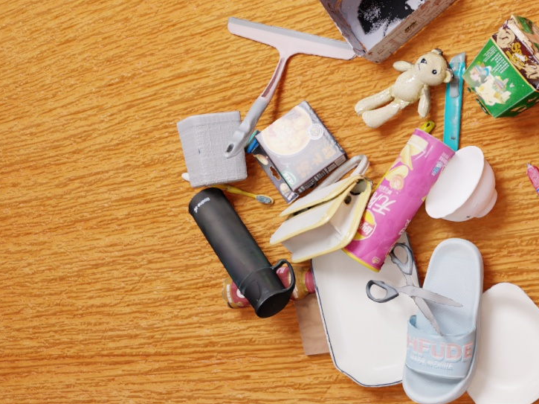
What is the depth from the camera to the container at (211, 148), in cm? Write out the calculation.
Edge pixels: (206, 113), (216, 184)
Real size across the line of sight ~ 11.9 cm
Size in the image = sqrt((216 - 206)**2 + (184 - 113)**2) = 72 px
Focal length ~ 680 px
Distance = focal length * real size / size in the image = 680 * 11.9 / 72 = 112.4 cm
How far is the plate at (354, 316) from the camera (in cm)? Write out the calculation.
Edge pixels: (362, 265), (363, 386)
Real size across the line of sight ~ 18.9 cm
Size in the image = sqrt((363 - 362)**2 + (386 - 265)**2) = 121 px
Distance = focal length * real size / size in the image = 680 * 18.9 / 121 = 106.2 cm
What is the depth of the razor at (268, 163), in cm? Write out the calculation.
Edge pixels: (257, 130), (294, 191)
Real size across the line of sight ~ 12.0 cm
Size in the image = sqrt((294 - 257)**2 + (191 - 130)**2) = 71 px
Distance = focal length * real size / size in the image = 680 * 12.0 / 71 = 114.9 cm
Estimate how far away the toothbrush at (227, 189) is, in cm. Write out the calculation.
Edge pixels: (181, 174), (273, 202)
Real size across the line of sight ~ 16.7 cm
Size in the image = sqrt((273 - 181)**2 + (202 - 174)**2) = 96 px
Distance = focal length * real size / size in the image = 680 * 16.7 / 96 = 118.3 cm
